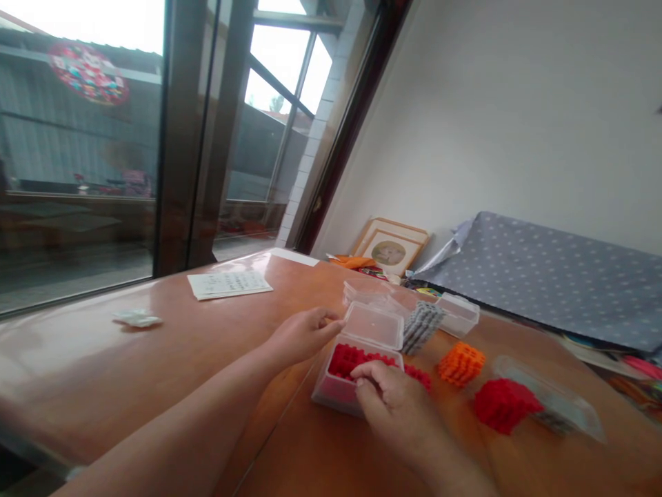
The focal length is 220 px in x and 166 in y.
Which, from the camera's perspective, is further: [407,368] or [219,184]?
[219,184]

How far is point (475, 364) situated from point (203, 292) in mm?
618

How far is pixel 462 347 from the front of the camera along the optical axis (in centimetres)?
42.8

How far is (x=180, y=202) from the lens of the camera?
2.375 feet

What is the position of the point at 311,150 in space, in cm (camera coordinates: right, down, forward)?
(-11.9, -85.4, 149.6)

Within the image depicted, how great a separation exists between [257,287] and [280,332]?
33.3cm

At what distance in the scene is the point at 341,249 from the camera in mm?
1918

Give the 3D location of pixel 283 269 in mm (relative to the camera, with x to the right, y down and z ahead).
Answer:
(-163, 98, 769)

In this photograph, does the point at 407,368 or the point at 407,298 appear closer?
the point at 407,368

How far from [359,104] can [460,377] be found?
1.662 meters

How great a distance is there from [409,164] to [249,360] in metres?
1.596

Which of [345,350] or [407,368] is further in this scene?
[407,368]

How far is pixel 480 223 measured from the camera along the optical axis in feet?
4.162

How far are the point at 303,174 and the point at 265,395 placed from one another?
1.573m

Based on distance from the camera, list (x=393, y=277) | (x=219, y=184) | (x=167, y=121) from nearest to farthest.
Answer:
(x=167, y=121) → (x=219, y=184) → (x=393, y=277)

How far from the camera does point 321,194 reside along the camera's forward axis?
1.529m

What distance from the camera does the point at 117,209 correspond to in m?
0.840

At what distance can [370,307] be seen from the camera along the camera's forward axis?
0.473m

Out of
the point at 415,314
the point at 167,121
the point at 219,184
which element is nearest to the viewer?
the point at 415,314

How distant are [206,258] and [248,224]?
1088 millimetres

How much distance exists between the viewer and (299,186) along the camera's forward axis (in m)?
1.591

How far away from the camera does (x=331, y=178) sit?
148.2 cm

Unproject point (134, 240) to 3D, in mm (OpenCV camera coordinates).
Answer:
(-718, -38, 861)
